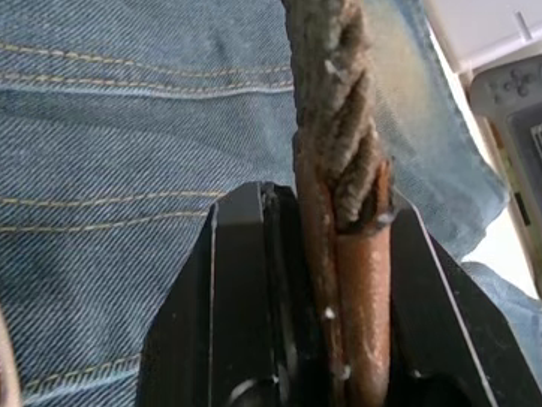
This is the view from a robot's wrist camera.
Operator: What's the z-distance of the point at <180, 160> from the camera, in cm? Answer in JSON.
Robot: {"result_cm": 17.6}
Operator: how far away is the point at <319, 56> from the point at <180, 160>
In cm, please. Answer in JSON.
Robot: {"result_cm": 12.0}
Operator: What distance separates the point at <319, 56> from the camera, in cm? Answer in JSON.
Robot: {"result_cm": 6.1}
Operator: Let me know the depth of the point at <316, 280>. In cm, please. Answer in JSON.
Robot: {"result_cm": 6.4}
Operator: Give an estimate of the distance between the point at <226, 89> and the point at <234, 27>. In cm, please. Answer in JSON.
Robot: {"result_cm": 3.4}
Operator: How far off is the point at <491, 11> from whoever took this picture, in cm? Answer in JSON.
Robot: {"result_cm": 47.2}
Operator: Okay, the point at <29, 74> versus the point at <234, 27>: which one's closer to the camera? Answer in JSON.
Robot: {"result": "point at <29, 74>"}
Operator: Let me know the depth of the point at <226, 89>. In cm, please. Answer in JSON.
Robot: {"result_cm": 21.5}
